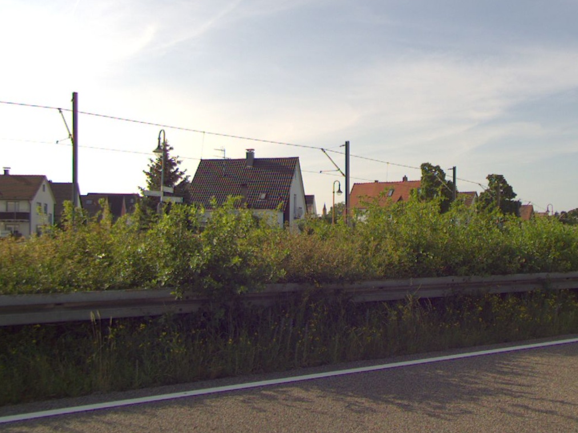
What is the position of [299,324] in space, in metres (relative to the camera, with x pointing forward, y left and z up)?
(6.67, -0.13, -1.23)

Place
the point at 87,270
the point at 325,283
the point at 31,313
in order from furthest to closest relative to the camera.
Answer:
1. the point at 325,283
2. the point at 87,270
3. the point at 31,313

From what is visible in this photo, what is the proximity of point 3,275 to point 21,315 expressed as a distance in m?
0.49

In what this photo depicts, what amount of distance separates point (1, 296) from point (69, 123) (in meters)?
18.8

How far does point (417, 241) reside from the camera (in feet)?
26.7

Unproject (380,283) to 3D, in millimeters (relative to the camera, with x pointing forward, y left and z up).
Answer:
(7473, -1229, -859)

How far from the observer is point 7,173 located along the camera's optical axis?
72.7m

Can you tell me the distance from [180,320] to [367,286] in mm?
2548

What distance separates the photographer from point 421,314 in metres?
7.68

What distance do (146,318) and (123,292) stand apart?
0.43 meters

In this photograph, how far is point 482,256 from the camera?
7.96m

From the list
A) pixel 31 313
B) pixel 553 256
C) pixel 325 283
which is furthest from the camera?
pixel 553 256

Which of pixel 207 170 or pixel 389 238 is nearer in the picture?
pixel 389 238

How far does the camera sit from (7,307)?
5300 mm

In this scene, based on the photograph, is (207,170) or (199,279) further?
(207,170)

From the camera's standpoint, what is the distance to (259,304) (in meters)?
6.53

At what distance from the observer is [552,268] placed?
30.1 ft

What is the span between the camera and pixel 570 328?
26.2 feet

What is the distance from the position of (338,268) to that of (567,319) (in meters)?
3.97

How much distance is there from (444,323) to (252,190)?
4278 centimetres

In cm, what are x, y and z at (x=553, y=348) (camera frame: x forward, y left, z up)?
(672, -319, -153)

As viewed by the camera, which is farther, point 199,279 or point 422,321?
point 422,321

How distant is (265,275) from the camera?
6283 mm
